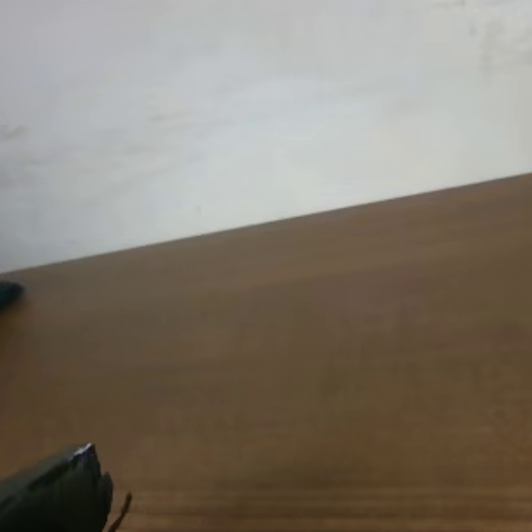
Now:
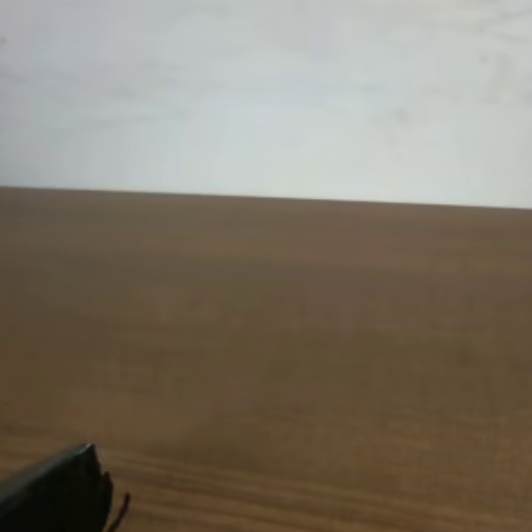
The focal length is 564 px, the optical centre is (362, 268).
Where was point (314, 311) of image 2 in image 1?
[356, 318]
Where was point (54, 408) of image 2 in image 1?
[128, 461]
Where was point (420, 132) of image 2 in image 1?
[426, 119]
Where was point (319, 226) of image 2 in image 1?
[348, 233]
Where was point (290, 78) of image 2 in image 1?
[288, 98]
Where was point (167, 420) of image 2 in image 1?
[232, 452]
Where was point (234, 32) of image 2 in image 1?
[226, 67]
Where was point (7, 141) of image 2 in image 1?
[47, 220]
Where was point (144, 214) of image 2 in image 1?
[182, 259]
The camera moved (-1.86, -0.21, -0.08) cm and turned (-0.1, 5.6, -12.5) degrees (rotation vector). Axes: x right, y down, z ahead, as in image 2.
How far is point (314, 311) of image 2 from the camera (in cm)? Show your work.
In image 1: (356, 318)
Lens distortion: small
Corrected for the turn = (356, 318) rotated by (0.1, -5.6, 12.5) degrees = (290, 309)
Disparity in x = 290 - 314 = -24 px
Pixels from centre = 290 - 362 = -72 px
Depth = (focal length × move right - pixels from centre × move ahead) / disparity = (564 × (-1.86) - (-72) × (-0.08)) / (-24) = (-1049.04 - 5.76) / (-24) = -1054.8 / (-24) = 43.9 cm
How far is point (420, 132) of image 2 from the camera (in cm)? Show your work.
In image 1: (426, 119)
Lens distortion: small
Corrected for the turn = (426, 119) rotated by (0.1, -5.6, 12.5) degrees = (402, 131)
Disparity in x = 402 - 420 = -18 px
Pixels from centre = 402 - 362 = 40 px
Depth = (focal length × move right - pixels from centre × move ahead) / disparity = (564 × (-1.86) - 40 × (-0.08)) / (-18) = (-1049.04 - (-3.2)) / (-18) = -1045.84 / (-18) = 58.1 cm
